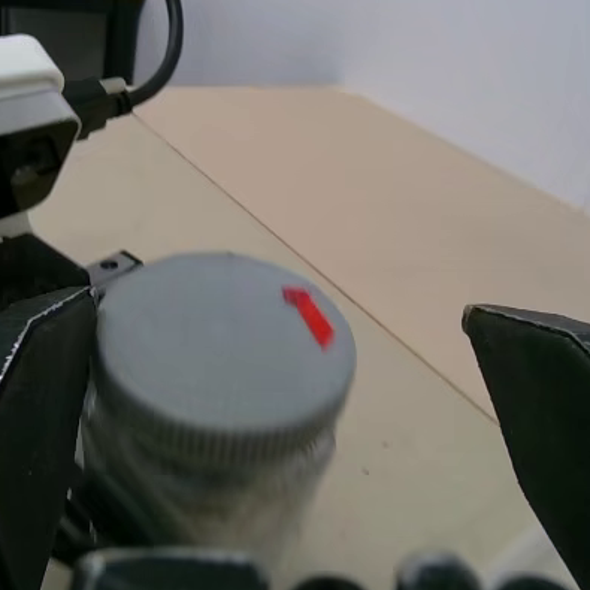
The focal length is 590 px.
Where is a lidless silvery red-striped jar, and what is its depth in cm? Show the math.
Position in the image: (224, 372)
Endpoints: (97, 378), (334, 426)
Size in pixels = √((334 - 97)² + (426 - 378)²) = 242 px
Real size ≈ 4.2 cm
Depth = focal length × real size / size in pixels = 590 × 4.2 / 242 = 10.2 cm
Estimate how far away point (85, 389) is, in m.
0.104
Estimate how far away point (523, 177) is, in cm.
69.5
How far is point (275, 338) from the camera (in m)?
0.110
